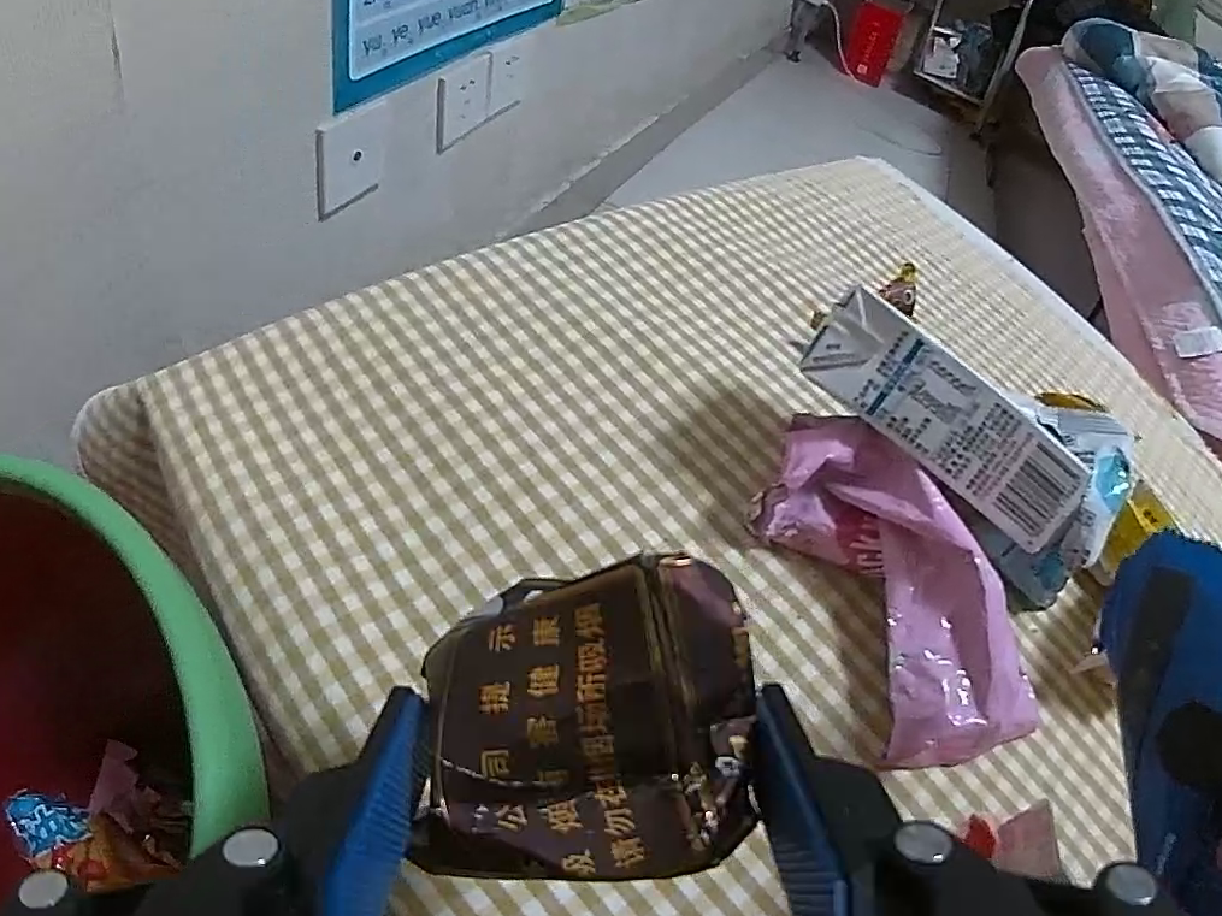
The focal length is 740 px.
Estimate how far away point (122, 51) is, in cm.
31.0
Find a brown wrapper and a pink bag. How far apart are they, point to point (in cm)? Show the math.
Brown wrapper: pixel (597, 703), depth: about 10.1 cm
Pink bag: pixel (851, 502), depth: about 25.1 cm
Offset in the image plane: about 9.7 cm
Depth offset = 25.1 - 10.1 = 15.0 cm
Straight-line distance = sqrt(offset in the image plane^2 + depth offset^2) = sqrt(9.7^2 + 15.0^2) = 17.9 cm
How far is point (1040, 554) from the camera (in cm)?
26.4
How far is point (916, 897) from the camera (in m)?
0.068
